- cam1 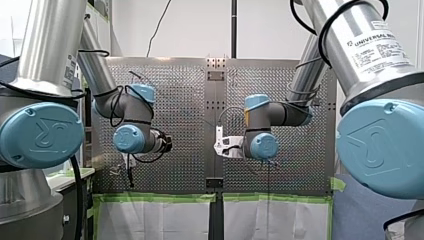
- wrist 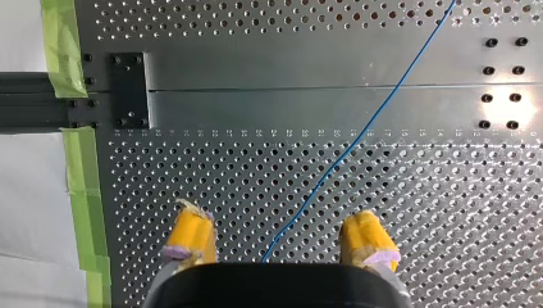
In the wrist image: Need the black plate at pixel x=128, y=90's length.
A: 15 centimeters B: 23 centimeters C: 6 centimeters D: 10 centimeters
D
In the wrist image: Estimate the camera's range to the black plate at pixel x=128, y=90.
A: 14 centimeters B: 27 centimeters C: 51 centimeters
C
